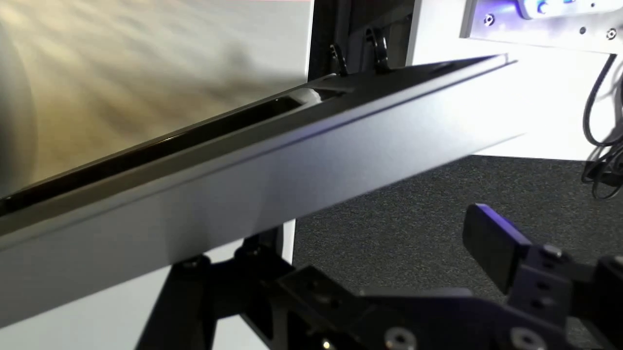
Depth estimate for the spot at pixel (609, 80), please. Tell me briefly.
Around 540 mm.
Depth estimate for the spot at pixel (136, 109), please. Tell me briefly.
Around 329 mm.
Depth estimate for the spot at pixel (452, 225), please. Tell me briefly.
Around 1469 mm.
Depth estimate for the spot at pixel (418, 195), please. Tell me briefly.
Around 1409 mm.
